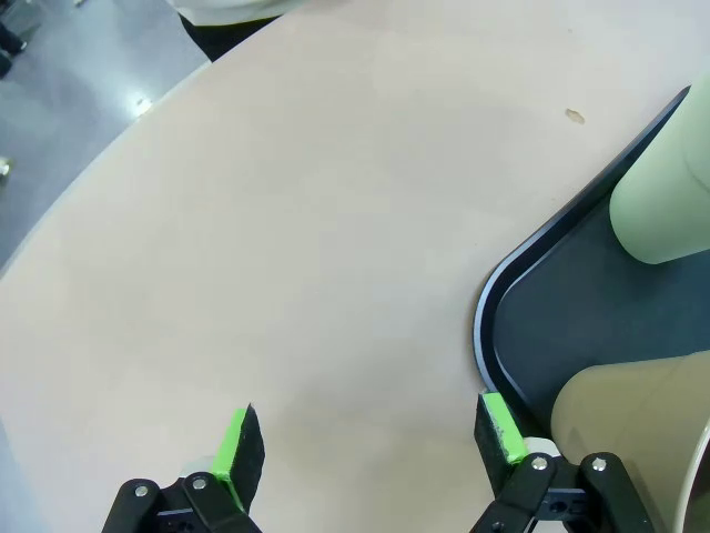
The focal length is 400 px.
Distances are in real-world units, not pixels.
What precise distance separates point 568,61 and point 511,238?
0.543ft

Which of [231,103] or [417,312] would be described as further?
[231,103]

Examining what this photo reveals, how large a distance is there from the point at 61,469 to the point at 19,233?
71.48 inches

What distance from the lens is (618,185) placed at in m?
0.222

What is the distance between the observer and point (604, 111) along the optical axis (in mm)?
248

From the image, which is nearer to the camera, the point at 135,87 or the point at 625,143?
the point at 625,143

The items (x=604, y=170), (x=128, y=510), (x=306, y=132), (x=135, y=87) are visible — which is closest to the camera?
(x=128, y=510)

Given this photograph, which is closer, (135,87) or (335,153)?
(335,153)

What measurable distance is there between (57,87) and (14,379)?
2194mm

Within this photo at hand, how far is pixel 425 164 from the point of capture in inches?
10.29

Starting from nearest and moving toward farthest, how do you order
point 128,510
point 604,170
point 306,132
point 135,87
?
point 128,510, point 604,170, point 306,132, point 135,87

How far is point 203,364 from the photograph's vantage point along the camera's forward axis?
25.9 cm

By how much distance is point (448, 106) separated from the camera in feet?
0.878

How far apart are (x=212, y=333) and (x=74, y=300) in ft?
0.483

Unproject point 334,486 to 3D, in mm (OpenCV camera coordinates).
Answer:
(-11, 137, 231)

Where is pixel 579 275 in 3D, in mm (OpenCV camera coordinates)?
(145, 3, 229)

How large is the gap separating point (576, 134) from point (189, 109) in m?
0.309

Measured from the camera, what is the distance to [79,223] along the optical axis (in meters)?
0.303

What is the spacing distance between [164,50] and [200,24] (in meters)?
1.442

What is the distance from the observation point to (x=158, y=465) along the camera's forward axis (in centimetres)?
25.0

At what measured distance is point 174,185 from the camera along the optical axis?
291mm

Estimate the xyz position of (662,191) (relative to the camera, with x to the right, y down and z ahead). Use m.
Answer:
(0.160, -0.041, 0.160)

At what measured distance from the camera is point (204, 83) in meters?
0.308
